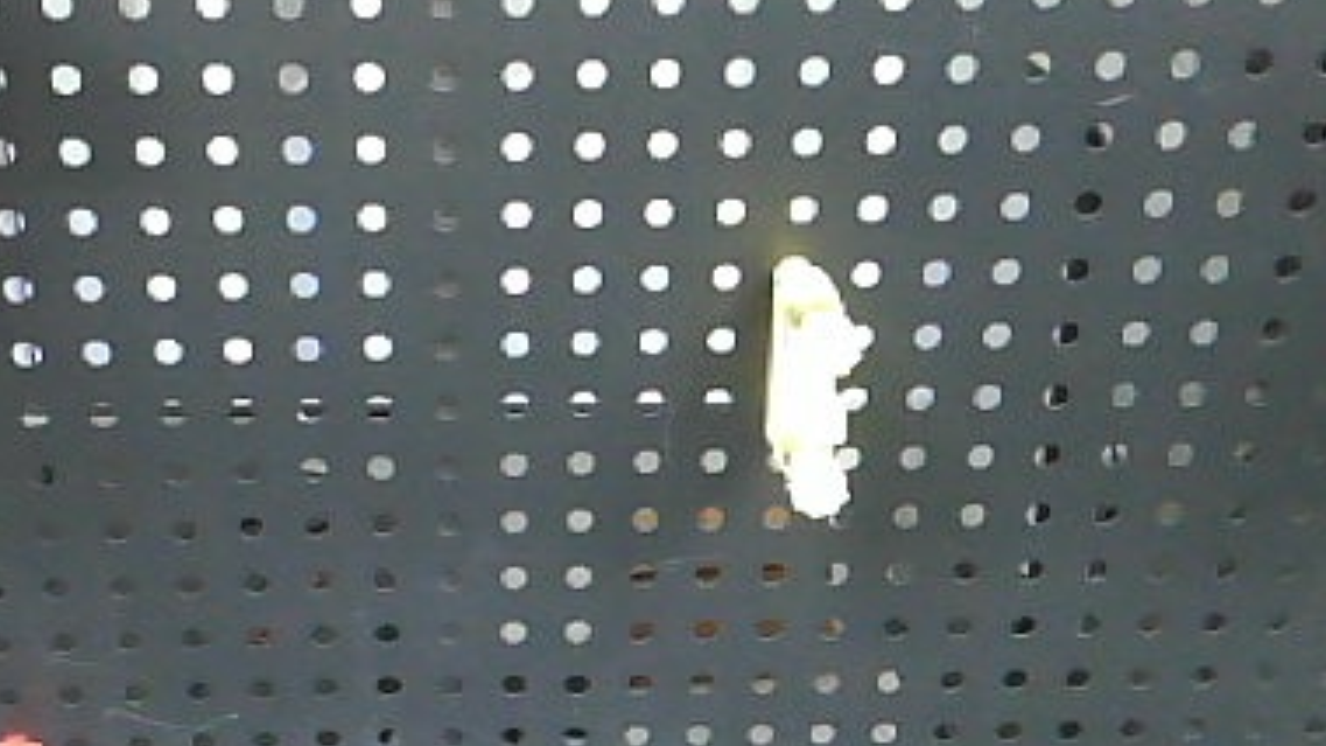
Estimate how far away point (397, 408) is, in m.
0.40
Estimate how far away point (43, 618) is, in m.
0.42
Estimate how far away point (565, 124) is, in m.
0.37
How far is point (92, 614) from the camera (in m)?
0.42
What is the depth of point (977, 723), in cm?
44.1
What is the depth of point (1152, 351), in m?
0.40
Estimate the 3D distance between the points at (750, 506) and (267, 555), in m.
0.12
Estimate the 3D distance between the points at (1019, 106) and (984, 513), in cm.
10.0
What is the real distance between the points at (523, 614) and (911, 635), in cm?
9.7
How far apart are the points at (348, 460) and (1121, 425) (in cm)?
18.4
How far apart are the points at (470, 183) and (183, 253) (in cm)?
6.5
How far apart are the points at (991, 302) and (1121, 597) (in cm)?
9.1
